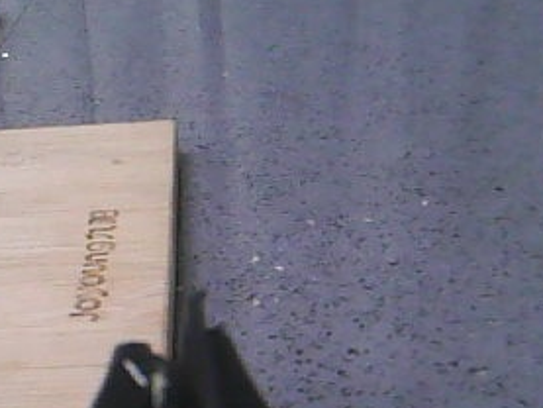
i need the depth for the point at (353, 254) 34.0 centimeters
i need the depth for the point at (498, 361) 28.5 centimeters
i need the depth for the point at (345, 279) 32.5 centimeters
